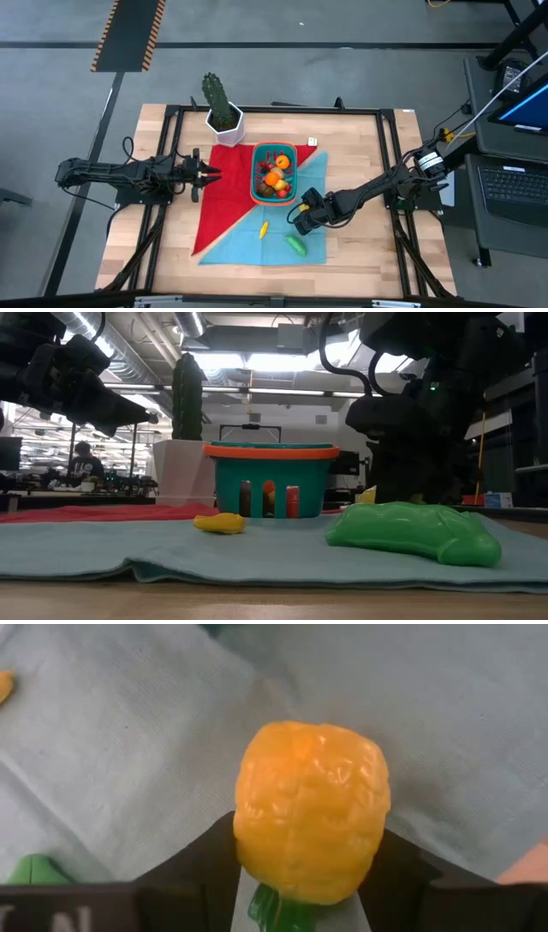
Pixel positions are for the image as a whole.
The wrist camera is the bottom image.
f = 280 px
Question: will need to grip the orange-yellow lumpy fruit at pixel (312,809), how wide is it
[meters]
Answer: approximately 0.042 m

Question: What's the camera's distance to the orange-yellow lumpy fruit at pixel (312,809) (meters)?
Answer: approximately 0.068 m

